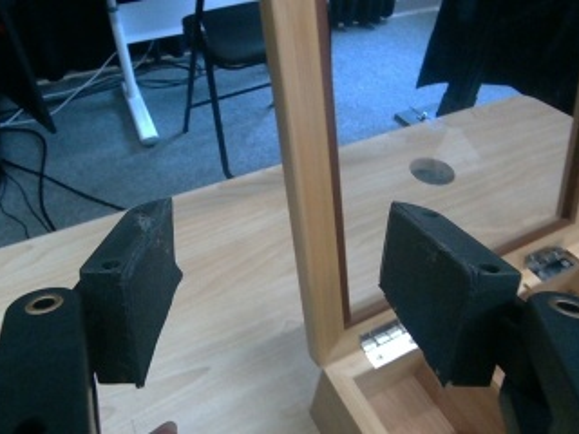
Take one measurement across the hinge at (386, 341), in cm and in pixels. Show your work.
True size ≈ 1.9 cm
Endpoints: (380, 328), (395, 359)
Size in the image = √((395 - 380)² + (359 - 328)²) = 34 px
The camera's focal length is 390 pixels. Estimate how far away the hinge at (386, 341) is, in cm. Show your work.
Depth = focal length × true size / size in the image = 390 × 1.9 / 34 = 21.8 cm
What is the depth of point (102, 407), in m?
0.28
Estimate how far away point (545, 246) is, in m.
0.27
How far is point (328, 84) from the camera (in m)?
0.16
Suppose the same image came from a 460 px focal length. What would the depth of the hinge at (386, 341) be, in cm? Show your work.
Depth = focal length × true size / size in the image = 460 × 1.9 / 34 = 25.7 cm
